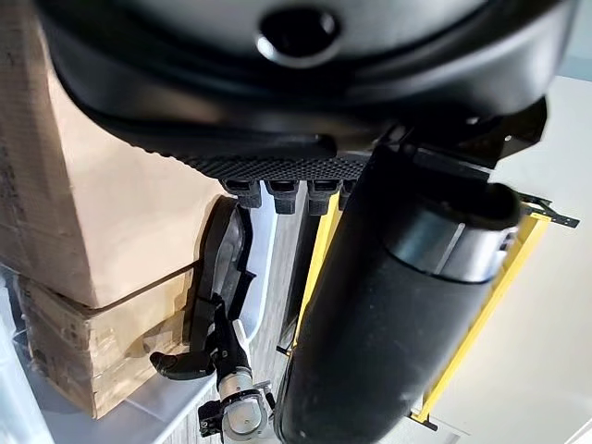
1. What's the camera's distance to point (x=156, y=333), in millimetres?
Approximately 413 millimetres.
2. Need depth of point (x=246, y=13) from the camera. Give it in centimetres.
About 4.3 centimetres.
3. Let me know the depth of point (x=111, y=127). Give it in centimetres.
Estimated at 6.2 centimetres.
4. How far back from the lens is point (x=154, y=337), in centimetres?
Around 41.0 centimetres.
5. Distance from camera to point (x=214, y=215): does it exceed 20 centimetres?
yes
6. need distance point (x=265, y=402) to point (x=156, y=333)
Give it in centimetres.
approx 18.8 centimetres
